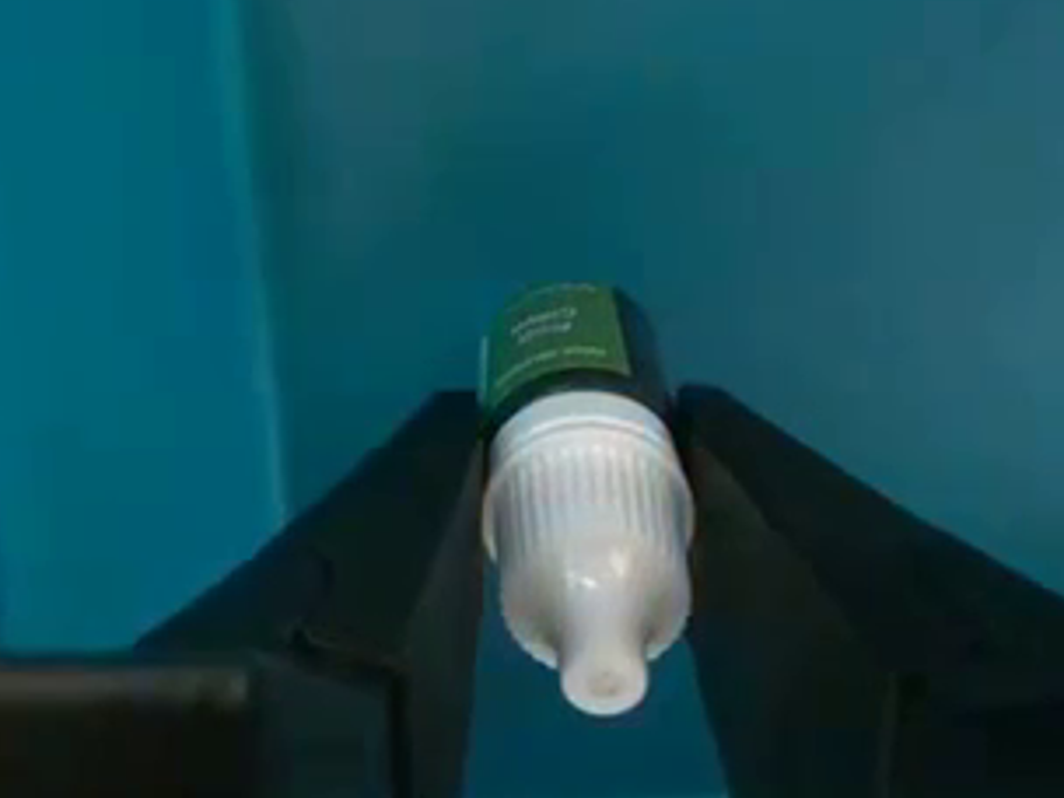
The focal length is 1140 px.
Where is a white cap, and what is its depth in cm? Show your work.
Pixel: (589, 502)
Opposite edges: (588, 393), (588, 712)
Span in the image = 712 - 393 = 319 px
Physical span ≈ 2.6 cm
Distance = focal length * physical span / span in the image = 1140 * 2.6 / 319 = 9.3 cm
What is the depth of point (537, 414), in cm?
9.6
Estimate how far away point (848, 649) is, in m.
0.064
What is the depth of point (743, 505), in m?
0.081
